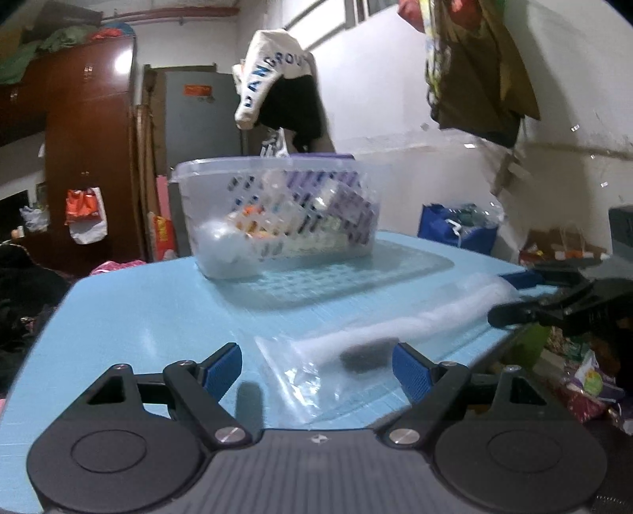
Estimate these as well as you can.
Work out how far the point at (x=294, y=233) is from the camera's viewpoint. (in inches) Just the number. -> 13.2
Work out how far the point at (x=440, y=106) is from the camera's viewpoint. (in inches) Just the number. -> 23.3
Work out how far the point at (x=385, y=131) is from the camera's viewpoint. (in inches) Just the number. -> 42.2
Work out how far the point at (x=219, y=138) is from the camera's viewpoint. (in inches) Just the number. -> 95.1
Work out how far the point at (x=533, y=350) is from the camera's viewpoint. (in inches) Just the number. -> 20.8
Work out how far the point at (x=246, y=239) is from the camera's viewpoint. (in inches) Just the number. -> 12.1
